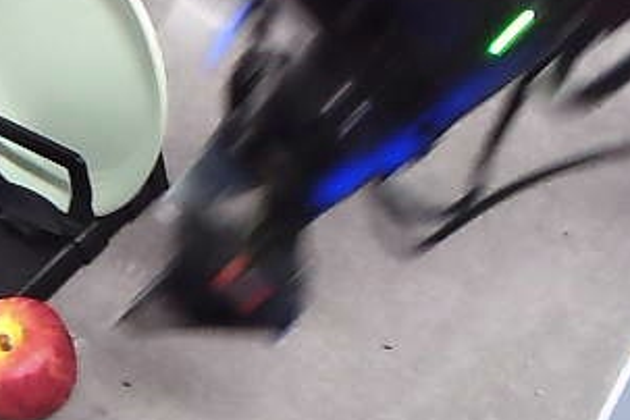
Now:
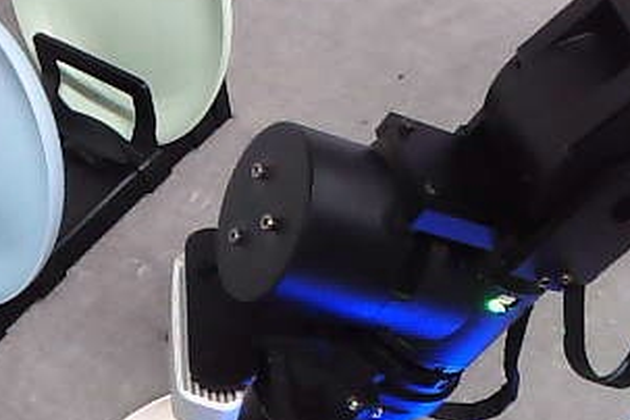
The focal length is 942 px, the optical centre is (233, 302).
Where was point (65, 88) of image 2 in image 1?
[1, 160]
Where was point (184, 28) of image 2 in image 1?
[119, 102]
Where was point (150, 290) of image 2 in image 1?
[87, 363]
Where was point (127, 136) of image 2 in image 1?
[64, 207]
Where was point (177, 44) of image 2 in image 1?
[113, 118]
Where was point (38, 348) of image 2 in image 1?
out of view
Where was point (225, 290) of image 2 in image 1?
moved
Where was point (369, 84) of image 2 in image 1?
hidden
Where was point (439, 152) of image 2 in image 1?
moved
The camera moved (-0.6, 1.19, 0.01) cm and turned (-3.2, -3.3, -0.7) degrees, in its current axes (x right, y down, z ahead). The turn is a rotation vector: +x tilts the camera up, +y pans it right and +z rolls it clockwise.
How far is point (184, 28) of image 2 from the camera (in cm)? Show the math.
In image 1: (119, 102)
Lens distortion: small
With the camera's turn undone = (119, 102) rotated by (3.2, 3.3, 0.7) degrees = (175, 46)
Disparity in y = 46 - 28 = 18 px
Pixels from centre = 46 - 302 = -256 px
Depth = (focal length · move down - pixels from centre · move ahead) / disparity = (942 · 1.19 - (-256) · 0.01) / 18 = (1120.98 - (-2.56)) / 18 = 1123.54 / 18 = 62.4 cm
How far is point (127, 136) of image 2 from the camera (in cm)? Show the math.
In image 1: (64, 207)
Lens distortion: small
With the camera's turn undone = (64, 207) rotated by (3.2, 3.3, 0.7) degrees = (120, 153)
Disparity in y = 153 - 136 = 17 px
Pixels from centre = 153 - 302 = -149 px
Depth = (focal length · move down - pixels from centre · move ahead) / disparity = (942 · 1.19 - (-149) · 0.01) / 17 = (1120.98 - (-1.49)) / 17 = 1122.47 / 17 = 66.0 cm
